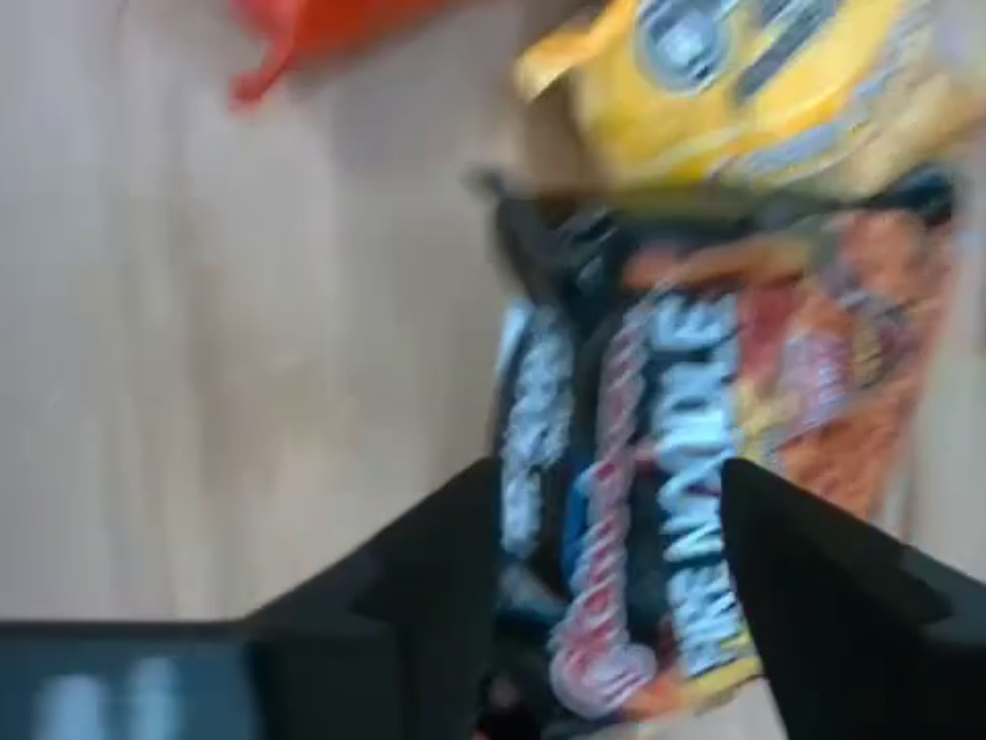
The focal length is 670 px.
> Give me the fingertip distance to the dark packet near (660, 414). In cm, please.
Distance is 1.9 cm.
